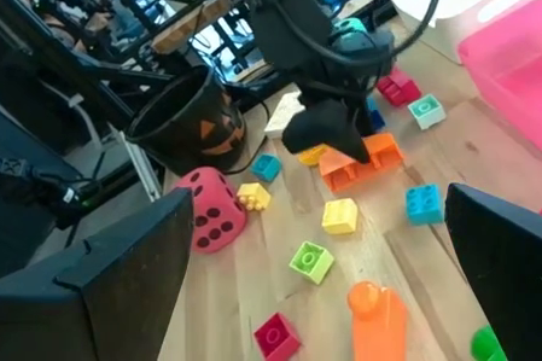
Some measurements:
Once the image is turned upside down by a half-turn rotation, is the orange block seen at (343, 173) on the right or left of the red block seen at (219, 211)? left
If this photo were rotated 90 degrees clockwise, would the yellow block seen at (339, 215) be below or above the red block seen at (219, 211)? below
